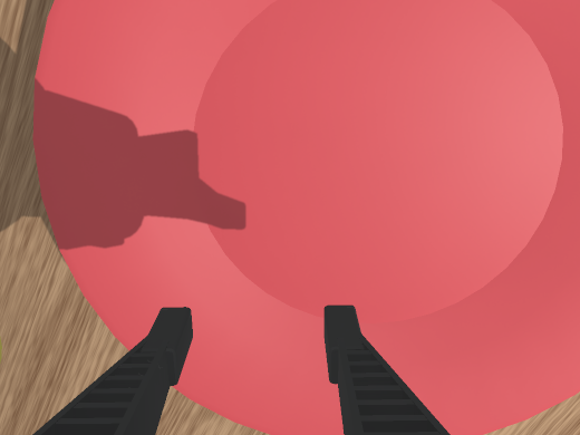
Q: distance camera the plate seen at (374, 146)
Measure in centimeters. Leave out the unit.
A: 18.1
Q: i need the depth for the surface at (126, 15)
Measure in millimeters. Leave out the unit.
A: 158
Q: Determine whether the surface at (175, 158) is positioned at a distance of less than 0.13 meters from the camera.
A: No
